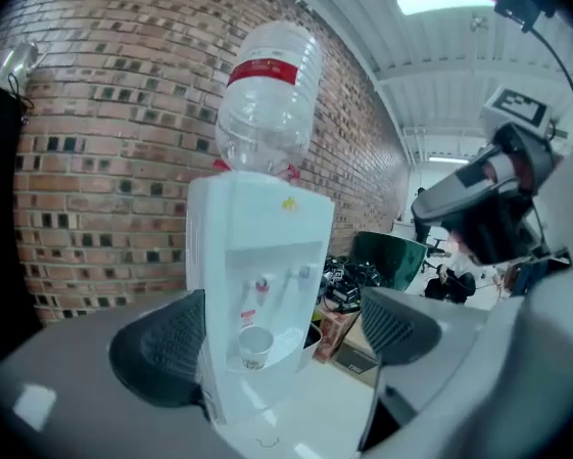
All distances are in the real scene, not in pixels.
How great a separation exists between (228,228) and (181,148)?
1.507 ft

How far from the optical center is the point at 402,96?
5.266 ft

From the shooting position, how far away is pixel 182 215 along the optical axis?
1.631ft

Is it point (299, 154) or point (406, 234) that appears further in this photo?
point (406, 234)

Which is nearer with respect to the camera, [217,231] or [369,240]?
[217,231]

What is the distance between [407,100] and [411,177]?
2529mm

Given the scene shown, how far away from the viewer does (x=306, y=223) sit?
30.8 centimetres

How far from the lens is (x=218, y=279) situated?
0.21m

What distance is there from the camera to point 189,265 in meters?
0.34

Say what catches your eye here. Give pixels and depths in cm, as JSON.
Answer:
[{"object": "red tap", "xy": [263, 287], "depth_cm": 25.8}, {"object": "white cup", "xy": [253, 346], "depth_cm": 30.4}]

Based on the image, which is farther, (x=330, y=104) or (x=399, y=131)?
(x=399, y=131)

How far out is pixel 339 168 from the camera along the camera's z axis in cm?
107.7

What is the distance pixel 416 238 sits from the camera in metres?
2.21

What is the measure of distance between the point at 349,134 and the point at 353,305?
1247 mm

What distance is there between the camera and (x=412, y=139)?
8.090 feet

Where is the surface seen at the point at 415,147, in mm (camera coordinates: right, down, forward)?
(3158, -1970, 2814)

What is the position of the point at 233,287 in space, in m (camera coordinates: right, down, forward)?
(-0.084, 0.093, 0.233)

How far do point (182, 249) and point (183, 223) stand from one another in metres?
0.10
